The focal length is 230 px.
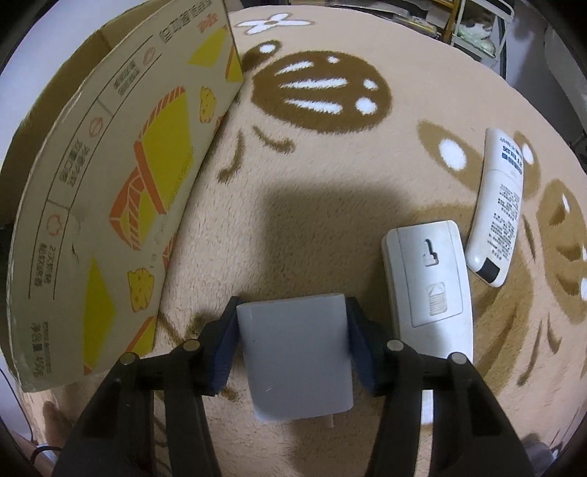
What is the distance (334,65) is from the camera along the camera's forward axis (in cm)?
15.6

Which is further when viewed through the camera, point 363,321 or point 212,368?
point 363,321

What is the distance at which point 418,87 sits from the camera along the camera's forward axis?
146mm

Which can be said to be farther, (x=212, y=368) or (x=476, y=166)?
(x=476, y=166)

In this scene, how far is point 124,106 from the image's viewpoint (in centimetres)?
6.4

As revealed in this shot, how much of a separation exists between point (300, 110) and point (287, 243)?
0.330 ft

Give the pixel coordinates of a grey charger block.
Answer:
[297,352]

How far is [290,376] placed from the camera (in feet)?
0.291

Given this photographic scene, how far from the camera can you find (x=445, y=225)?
0.108 meters

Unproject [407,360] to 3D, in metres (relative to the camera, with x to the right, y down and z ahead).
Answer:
(0.038, 0.039, 0.061)

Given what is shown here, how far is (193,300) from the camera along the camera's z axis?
0.424 ft

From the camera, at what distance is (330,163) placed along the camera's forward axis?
0.136 meters

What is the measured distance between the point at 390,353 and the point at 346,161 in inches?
4.50

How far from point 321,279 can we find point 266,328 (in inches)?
1.77

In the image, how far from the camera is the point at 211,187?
14.4cm

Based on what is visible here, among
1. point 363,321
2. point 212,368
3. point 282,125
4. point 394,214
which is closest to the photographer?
point 212,368

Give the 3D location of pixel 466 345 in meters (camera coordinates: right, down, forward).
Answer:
(0.100, 0.058, 0.091)
